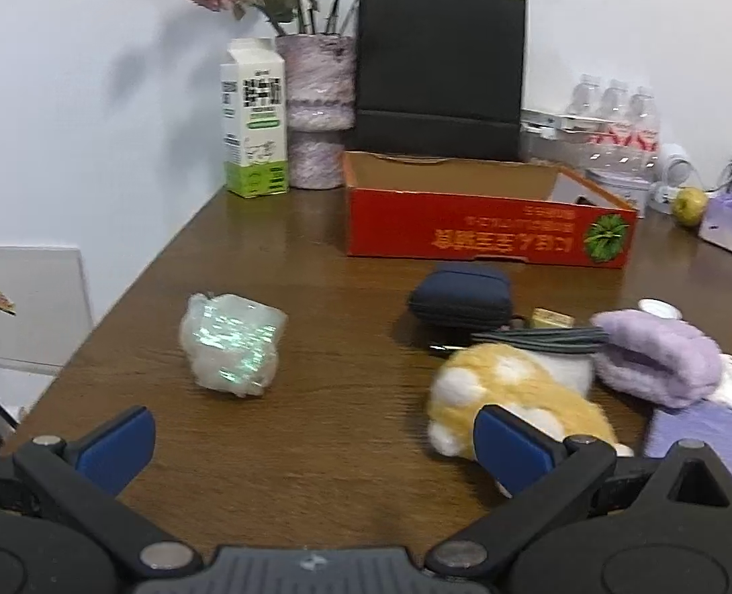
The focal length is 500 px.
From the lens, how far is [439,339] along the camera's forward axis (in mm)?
371

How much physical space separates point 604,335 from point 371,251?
0.895 ft

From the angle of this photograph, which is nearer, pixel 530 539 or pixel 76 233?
pixel 530 539

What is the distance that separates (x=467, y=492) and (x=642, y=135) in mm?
806

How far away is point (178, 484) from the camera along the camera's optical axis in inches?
8.87

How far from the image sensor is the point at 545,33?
75.2cm

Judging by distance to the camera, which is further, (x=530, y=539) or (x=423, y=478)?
(x=423, y=478)

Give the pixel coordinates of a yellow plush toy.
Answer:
(513, 397)

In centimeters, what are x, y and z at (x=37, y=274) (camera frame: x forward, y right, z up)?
(91.8, -70.9, 4.5)

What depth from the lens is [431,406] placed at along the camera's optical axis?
0.822ft

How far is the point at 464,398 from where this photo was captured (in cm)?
23.3

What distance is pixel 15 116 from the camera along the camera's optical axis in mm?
778

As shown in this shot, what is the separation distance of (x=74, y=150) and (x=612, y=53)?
103.2 centimetres

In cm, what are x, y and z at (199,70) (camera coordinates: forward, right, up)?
(77.2, -28.1, 39.4)

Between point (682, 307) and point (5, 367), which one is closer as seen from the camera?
point (682, 307)

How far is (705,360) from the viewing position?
0.871 ft

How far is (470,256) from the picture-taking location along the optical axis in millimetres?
511

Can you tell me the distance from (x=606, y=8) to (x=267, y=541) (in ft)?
3.126
